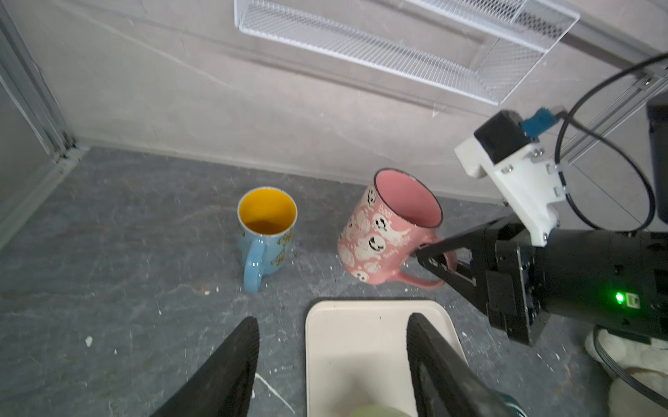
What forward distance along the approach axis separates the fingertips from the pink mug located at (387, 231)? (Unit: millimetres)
140
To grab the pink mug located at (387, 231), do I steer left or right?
right
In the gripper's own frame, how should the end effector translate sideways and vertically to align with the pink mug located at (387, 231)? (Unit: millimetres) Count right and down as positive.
[56, 50]
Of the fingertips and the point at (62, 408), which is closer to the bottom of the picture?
the point at (62, 408)
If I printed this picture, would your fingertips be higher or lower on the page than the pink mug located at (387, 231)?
lower
